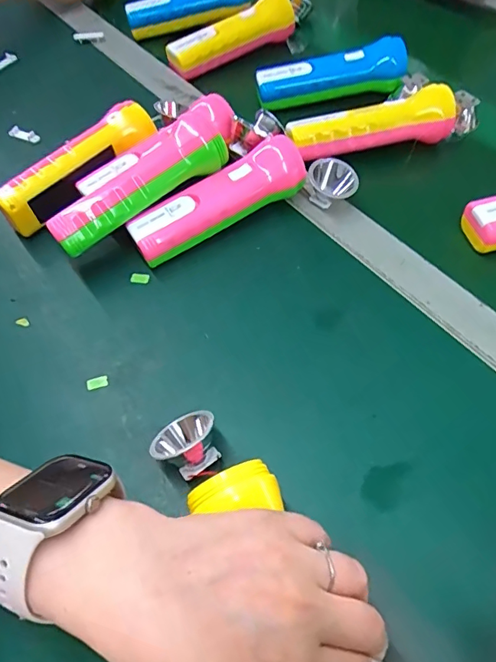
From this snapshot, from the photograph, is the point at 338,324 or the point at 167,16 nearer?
the point at 338,324

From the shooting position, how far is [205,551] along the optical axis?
20.5 cm

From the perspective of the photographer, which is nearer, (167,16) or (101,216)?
(101,216)

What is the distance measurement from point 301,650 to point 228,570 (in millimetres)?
41

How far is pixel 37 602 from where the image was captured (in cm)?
19.0

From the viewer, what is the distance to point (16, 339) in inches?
14.45

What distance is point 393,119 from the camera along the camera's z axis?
1.403ft

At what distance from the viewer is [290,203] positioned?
1.352 ft

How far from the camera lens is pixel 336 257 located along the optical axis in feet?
1.245

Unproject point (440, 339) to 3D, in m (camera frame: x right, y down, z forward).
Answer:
(0.141, 0.006, 0.344)

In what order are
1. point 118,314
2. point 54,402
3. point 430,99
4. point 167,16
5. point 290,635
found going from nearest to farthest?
point 290,635, point 54,402, point 118,314, point 430,99, point 167,16

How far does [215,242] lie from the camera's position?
40.5 centimetres

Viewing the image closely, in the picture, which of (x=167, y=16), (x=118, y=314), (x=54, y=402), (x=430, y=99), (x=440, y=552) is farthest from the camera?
(x=167, y=16)

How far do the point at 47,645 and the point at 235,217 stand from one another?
0.318 m

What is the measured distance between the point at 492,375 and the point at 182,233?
25.3 cm

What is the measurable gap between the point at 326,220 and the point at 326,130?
0.089 m

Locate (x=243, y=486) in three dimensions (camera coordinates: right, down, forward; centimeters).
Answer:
(-0.2, 8.3, 25.0)

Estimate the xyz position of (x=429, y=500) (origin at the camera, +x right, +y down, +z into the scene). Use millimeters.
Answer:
(111, 104, 287)

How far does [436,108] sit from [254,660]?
1.440 ft

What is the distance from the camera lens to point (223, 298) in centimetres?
37.6

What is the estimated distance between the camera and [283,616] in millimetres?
189

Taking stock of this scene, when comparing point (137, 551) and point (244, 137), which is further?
point (244, 137)

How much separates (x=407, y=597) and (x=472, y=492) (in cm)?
7.4
